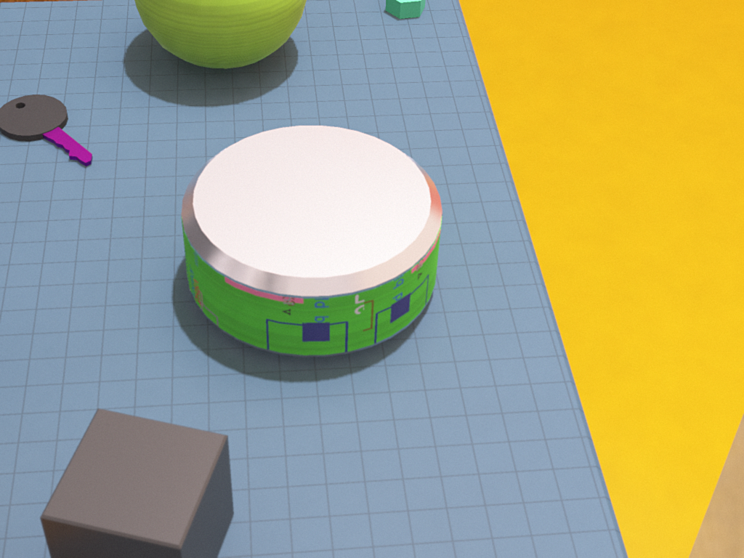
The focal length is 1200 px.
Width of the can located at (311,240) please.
8.2 centimetres

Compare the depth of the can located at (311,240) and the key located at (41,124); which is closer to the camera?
The can

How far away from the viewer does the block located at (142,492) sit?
30.1 centimetres

